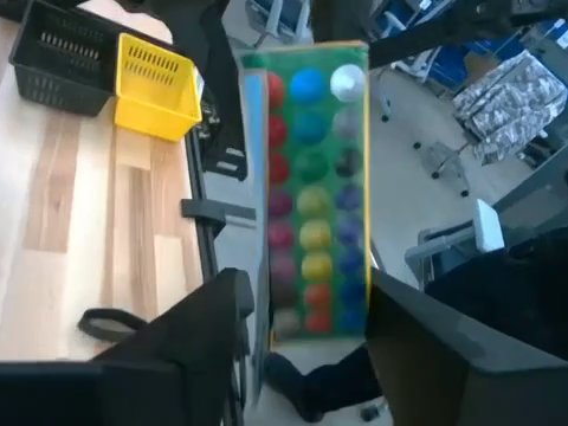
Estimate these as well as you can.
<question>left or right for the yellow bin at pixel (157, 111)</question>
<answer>left</answer>
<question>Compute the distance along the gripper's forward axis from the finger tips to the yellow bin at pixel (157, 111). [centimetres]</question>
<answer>41.4 cm</answer>
